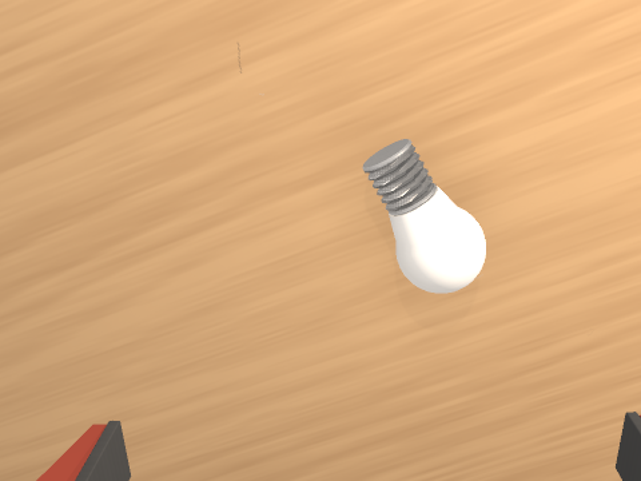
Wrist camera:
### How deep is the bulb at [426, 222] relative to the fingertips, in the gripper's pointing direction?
16.2 cm

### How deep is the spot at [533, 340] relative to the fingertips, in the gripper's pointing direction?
19.7 cm

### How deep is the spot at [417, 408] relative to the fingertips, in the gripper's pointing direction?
19.7 cm

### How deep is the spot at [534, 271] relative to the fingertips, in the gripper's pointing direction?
19.7 cm

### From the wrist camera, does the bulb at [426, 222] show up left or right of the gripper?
Right

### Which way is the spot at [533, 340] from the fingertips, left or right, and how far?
9.5 cm right

